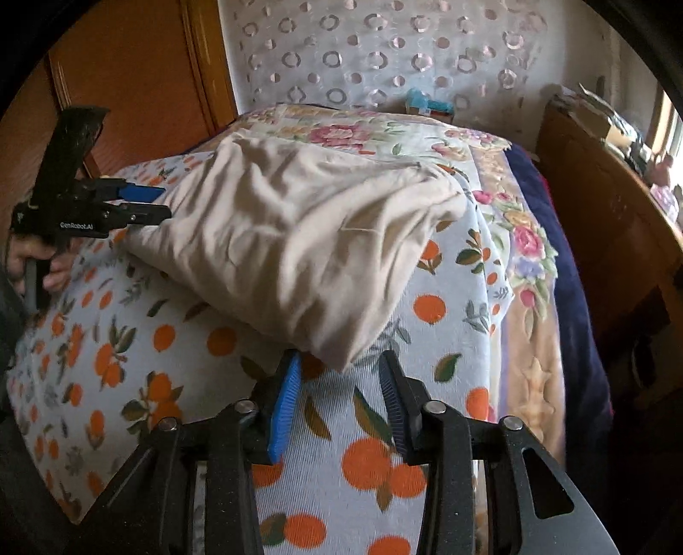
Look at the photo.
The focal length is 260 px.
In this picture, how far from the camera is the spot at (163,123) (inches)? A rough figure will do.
Approximately 31 in.
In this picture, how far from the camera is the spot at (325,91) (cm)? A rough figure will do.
I'd say 155 cm.
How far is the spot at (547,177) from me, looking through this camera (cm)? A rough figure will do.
The spot at (547,177) sits about 117 cm away.
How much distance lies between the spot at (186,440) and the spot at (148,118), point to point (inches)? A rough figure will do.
Somewhere around 48 in.
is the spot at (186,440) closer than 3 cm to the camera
Nope
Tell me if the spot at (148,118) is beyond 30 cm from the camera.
Yep
